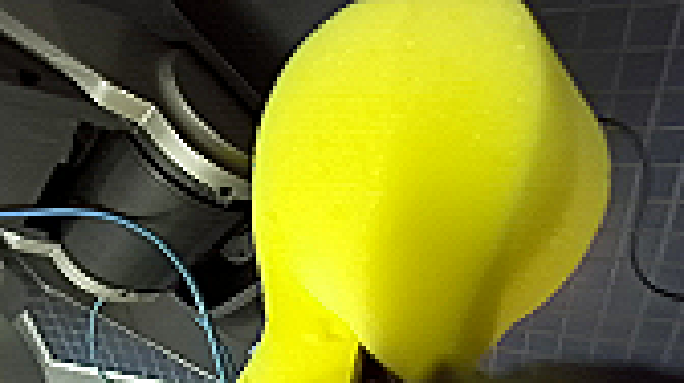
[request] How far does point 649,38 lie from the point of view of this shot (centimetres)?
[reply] That's 44.4 cm.
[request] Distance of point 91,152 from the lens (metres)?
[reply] 0.247 m.
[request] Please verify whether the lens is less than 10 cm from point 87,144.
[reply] No.
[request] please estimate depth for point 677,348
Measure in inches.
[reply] The camera is 24.1 in from point 677,348.
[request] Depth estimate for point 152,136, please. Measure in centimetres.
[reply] Depth: 20.7 cm.
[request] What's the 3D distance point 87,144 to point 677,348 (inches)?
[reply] It's about 35.7 in.
